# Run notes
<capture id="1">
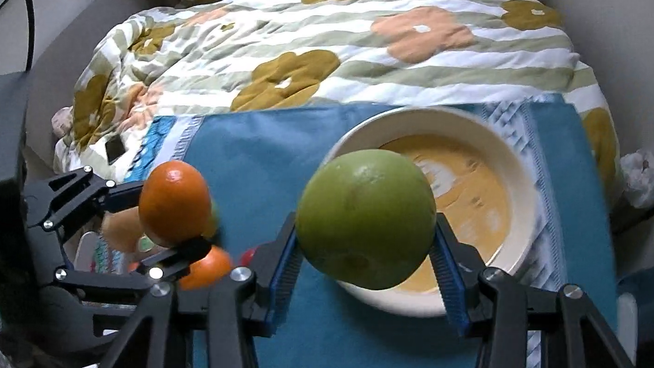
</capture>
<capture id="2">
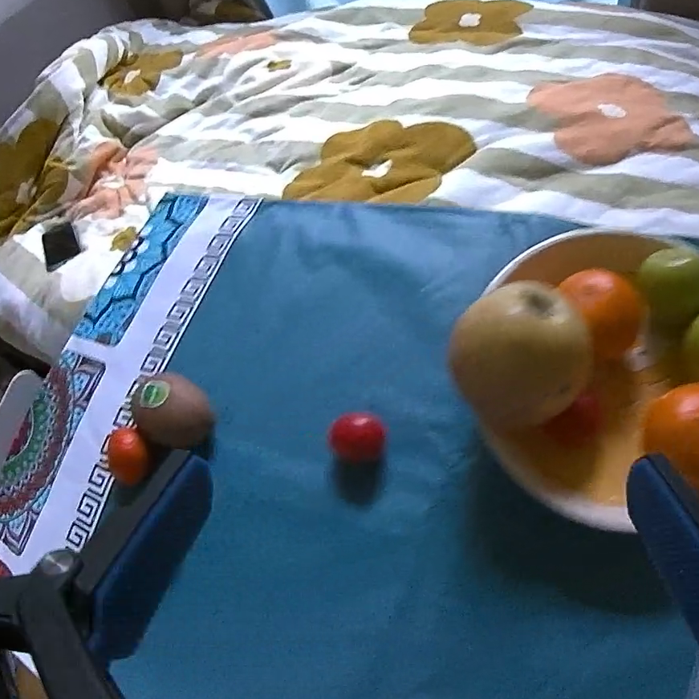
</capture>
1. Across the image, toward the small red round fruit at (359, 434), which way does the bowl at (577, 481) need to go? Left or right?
left
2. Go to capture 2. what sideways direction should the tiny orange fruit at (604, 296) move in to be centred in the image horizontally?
left
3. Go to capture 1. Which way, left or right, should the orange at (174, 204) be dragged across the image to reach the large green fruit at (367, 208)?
right
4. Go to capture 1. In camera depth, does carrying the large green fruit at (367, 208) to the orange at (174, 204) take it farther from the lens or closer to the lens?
farther
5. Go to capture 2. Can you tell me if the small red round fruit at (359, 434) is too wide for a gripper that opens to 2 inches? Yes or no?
No.
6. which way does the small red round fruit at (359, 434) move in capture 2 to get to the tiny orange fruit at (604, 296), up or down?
up
